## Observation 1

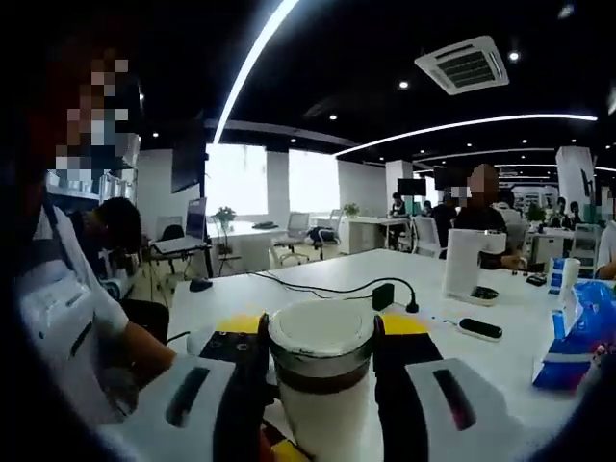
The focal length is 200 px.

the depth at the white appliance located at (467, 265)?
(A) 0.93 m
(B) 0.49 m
B

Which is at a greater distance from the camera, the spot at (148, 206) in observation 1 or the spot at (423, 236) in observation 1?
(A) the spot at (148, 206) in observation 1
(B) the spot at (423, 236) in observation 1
A

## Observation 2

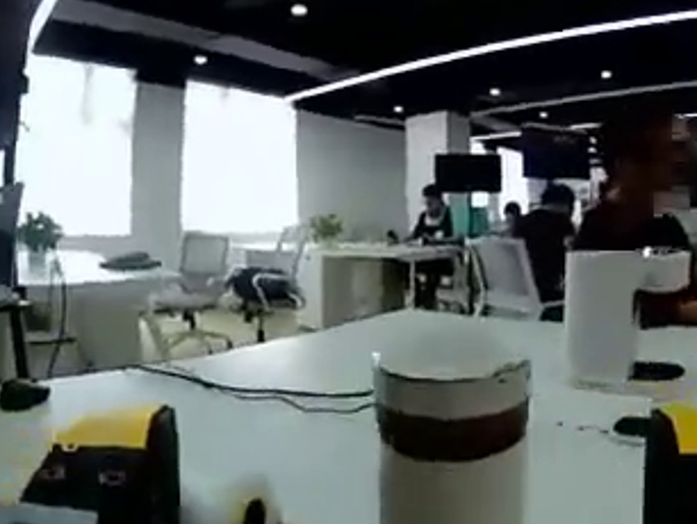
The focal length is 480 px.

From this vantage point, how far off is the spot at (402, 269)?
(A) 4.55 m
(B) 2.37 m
A

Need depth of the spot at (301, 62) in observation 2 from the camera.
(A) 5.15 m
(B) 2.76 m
A

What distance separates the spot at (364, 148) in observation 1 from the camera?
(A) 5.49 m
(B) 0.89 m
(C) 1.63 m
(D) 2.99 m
A

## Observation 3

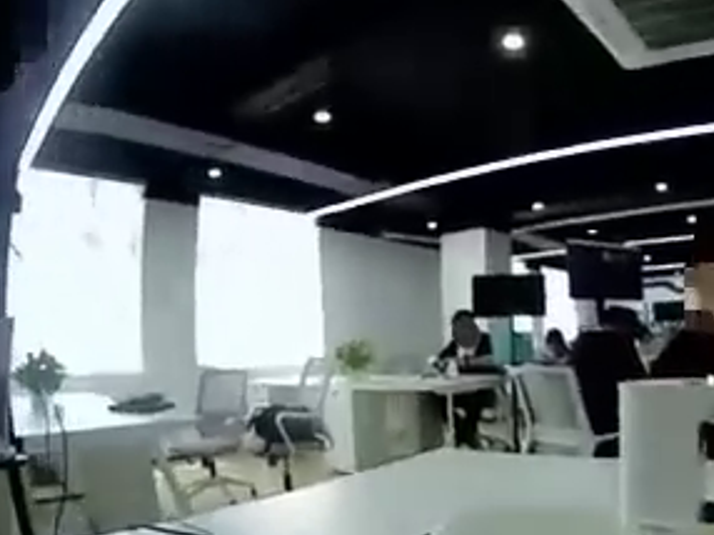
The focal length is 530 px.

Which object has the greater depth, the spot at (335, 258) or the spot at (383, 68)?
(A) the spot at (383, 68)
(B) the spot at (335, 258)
B

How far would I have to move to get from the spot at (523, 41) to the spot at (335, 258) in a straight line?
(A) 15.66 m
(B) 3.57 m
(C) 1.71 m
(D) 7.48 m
B

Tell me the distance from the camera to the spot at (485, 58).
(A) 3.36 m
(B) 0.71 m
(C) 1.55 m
A

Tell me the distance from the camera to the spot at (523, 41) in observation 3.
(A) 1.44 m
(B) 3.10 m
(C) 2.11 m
B

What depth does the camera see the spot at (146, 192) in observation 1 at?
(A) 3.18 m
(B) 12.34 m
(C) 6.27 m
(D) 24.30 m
A

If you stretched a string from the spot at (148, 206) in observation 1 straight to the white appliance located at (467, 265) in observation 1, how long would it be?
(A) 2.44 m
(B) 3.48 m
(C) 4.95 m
C

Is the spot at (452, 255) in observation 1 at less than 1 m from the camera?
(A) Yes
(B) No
A

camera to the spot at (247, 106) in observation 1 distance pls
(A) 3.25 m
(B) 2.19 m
A

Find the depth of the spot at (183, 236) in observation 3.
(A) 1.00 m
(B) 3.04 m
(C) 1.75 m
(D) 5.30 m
D

